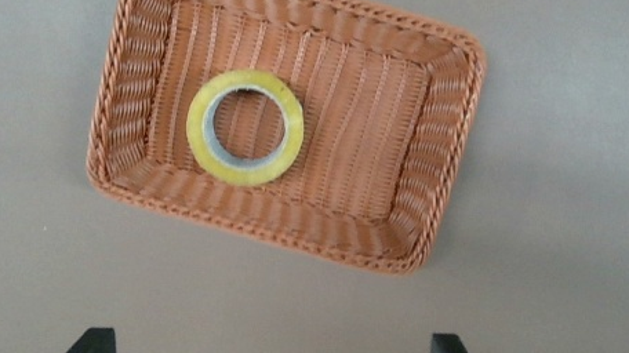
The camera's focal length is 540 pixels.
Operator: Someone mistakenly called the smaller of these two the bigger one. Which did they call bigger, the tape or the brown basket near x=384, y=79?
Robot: the tape
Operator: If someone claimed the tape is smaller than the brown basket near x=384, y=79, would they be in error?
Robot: no
